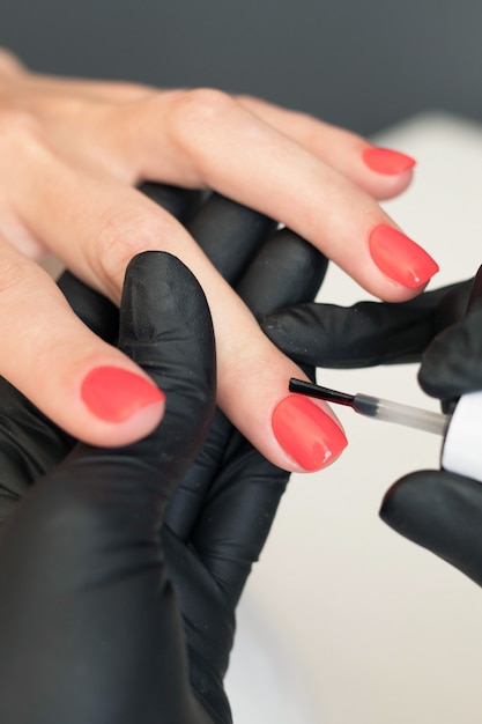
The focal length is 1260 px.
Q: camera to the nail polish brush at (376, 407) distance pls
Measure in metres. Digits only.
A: 0.256
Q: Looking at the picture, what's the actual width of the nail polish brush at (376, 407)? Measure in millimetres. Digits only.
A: 4
